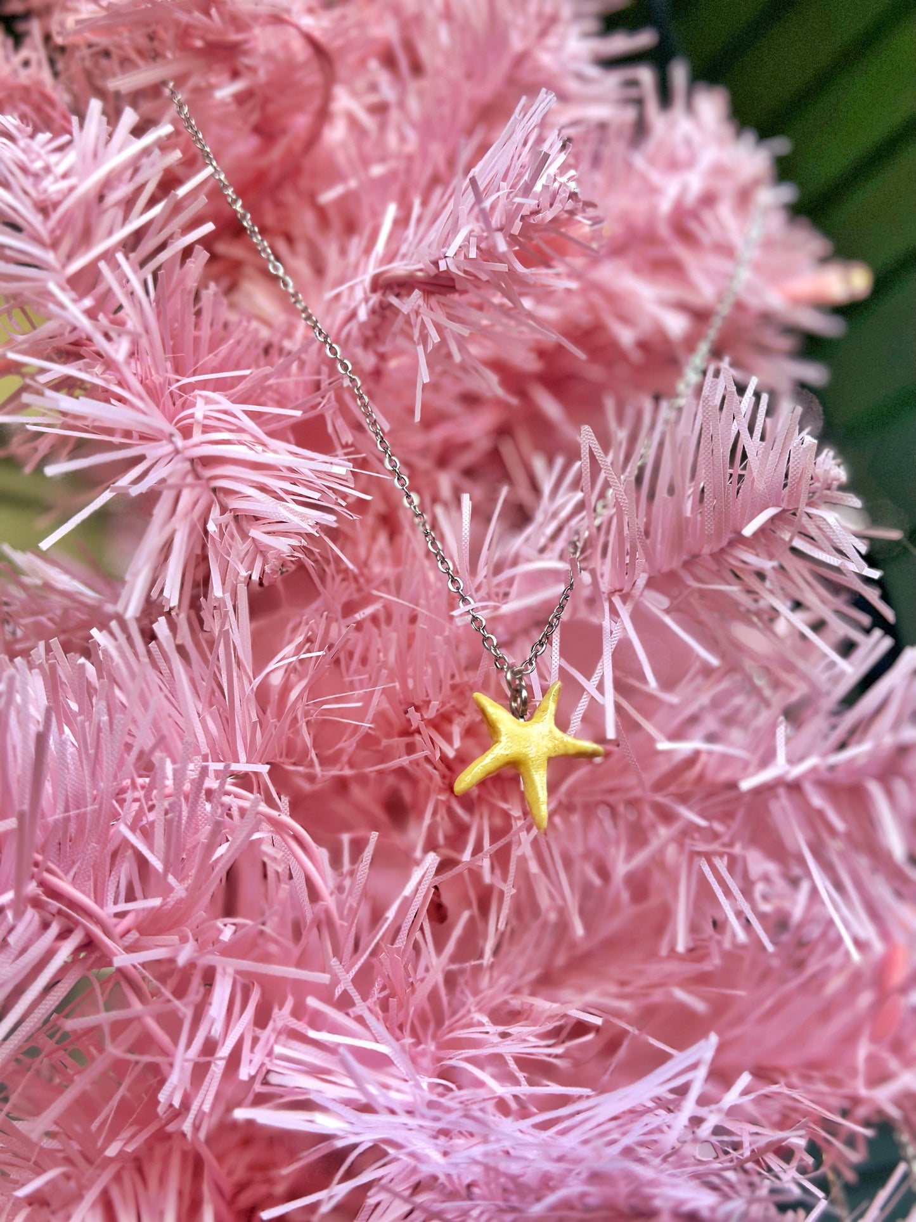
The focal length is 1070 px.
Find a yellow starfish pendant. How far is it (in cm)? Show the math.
Location: (524, 749)
Edge pixels: (457, 793), (561, 730)
Size in the image = sqrt((561 - 457)^2 + (793 - 730)^2) = 122 px
Actual size ≈ 1.6 cm
Distance from the camera = focal length * actual size / size in the image = 1070 * 1.6 / 122 = 14.0 cm
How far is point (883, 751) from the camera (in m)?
0.137
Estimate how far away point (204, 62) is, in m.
0.151
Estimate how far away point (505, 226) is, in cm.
12.5
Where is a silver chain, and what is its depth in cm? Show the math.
Location: (381, 442)
Edge pixels: (166, 85), (523, 716)
Size in the image = sqrt((523 - 166)^2 + (716 - 85)^2) = 725 px
Actual size ≈ 9.8 cm
Distance from the camera = focal length * actual size / size in the image = 1070 * 9.8 / 725 = 14.5 cm
